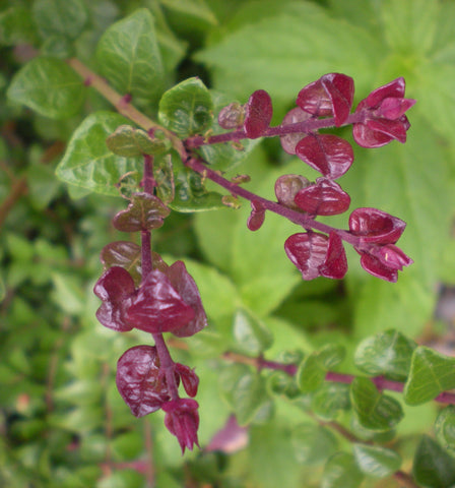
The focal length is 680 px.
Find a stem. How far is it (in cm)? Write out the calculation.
Pixel: (145, 270)
Opposite edges: (145, 155), (172, 399)
Size in the image = sqrt((172 - 145)^2 + (399 - 155)^2) = 245 px
Actual size ≈ 5.9 cm
Depth = focal length * actual size / size in the image = 680 * 5.9 / 245 = 16.4 cm
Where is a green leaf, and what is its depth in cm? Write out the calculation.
Pixel: (132, 57)
Opposite edges: (125, 17), (141, 104)
Size in the image = sqrt((141 - 125)^2 + (104 - 17)^2) = 88 px
Actual size ≈ 3.1 cm
Depth = focal length * actual size / size in the image = 680 * 3.1 / 88 = 24.0 cm
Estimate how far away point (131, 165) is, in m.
0.21
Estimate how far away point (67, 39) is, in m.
0.28
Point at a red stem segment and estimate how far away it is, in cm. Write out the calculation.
Pixel: (268, 204)
Opposite edges: (187, 164), (358, 245)
Size in the image = sqrt((358 - 187)^2 + (245 - 164)^2) = 189 px
Actual size ≈ 4.6 cm
Depth = focal length * actual size / size in the image = 680 * 4.6 / 189 = 16.6 cm
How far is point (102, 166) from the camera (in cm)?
20.8
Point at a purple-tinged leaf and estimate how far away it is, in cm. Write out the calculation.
Pixel: (188, 298)
Opposite edges: (178, 261), (195, 332)
Size in the image = sqrt((195 - 178)^2 + (332 - 261)^2) = 73 px
Actual size ≈ 1.8 cm
Depth = focal length * actual size / size in the image = 680 * 1.8 / 73 = 16.8 cm
